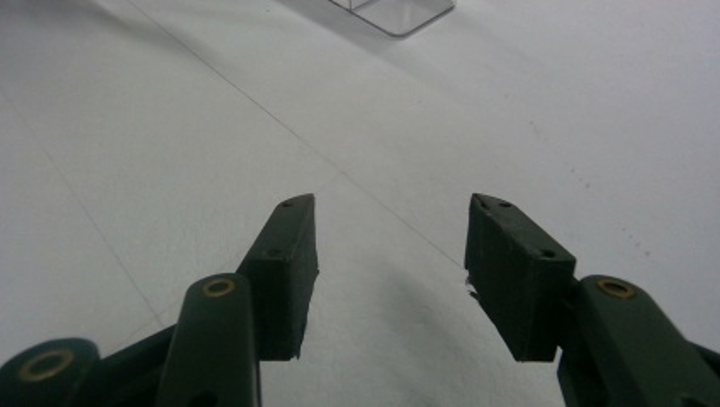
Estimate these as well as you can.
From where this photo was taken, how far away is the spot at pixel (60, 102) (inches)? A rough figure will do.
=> 8in
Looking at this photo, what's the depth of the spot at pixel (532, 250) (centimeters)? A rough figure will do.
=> 7cm
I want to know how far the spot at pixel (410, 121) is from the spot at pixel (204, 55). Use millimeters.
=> 130mm
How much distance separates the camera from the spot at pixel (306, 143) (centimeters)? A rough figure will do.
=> 18cm
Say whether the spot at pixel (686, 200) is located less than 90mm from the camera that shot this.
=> No
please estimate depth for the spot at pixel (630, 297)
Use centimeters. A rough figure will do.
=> 6cm
